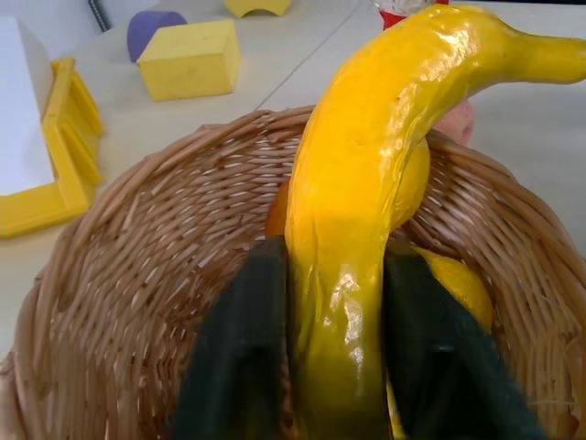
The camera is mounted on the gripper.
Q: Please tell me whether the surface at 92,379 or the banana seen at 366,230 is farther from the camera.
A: The surface at 92,379
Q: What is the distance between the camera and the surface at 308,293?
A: 75mm
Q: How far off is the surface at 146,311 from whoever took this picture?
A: 203mm
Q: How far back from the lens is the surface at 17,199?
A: 272mm
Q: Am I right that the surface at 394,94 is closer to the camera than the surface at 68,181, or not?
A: Yes
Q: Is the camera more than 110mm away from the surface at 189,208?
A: Yes
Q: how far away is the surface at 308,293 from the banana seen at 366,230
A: 18mm
